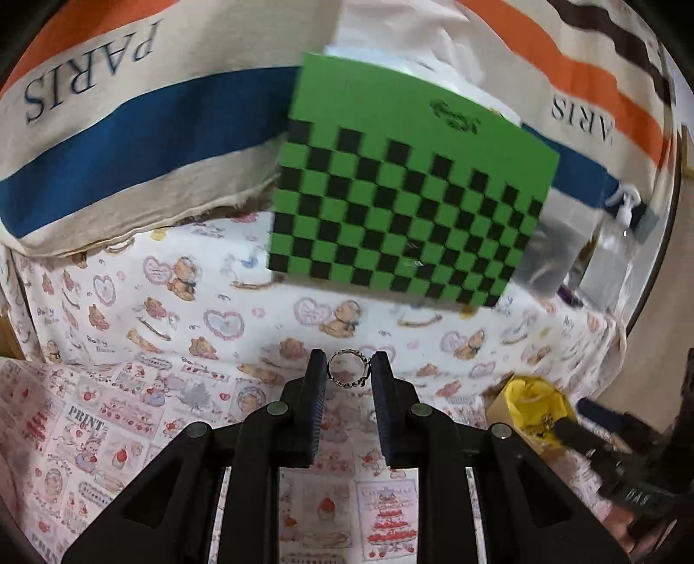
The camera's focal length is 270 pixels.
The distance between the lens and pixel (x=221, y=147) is 0.160 m.
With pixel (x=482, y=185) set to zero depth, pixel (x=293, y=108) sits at -0.024 m.
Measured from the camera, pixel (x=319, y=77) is 0.102 m away.
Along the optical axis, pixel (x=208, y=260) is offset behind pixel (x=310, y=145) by 0.055 m.
